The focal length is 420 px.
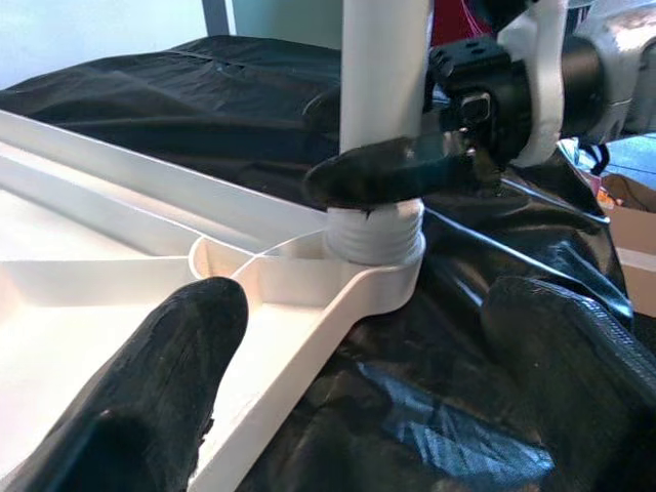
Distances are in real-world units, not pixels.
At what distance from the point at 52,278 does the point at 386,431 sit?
0.176 metres

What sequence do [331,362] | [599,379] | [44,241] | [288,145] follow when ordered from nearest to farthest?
[599,379] → [331,362] → [44,241] → [288,145]

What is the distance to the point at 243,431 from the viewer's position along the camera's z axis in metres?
0.141

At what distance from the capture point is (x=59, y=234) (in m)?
0.260

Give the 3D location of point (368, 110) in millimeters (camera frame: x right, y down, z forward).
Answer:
(14, -53, 163)

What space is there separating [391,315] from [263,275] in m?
0.069

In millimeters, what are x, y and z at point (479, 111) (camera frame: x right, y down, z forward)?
(59, -54, 165)

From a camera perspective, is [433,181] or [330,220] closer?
[433,181]

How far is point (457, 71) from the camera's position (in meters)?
0.163

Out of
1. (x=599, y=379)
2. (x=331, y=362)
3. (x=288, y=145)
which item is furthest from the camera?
(x=288, y=145)

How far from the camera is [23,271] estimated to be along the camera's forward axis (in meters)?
0.202

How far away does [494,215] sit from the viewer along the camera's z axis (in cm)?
27.9

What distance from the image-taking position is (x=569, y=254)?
10.11 inches

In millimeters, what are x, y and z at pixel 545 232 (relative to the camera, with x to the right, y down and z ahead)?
(142, -9, 274)

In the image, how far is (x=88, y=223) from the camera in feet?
0.867

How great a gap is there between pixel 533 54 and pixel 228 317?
150 mm

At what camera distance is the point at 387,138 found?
0.165 metres

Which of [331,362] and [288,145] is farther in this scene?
[288,145]

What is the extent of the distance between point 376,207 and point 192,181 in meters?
0.143

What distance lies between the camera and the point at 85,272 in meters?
0.203

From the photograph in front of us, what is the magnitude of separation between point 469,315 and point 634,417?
0.150 metres

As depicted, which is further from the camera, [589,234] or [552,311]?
[589,234]

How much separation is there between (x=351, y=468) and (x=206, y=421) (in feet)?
0.292
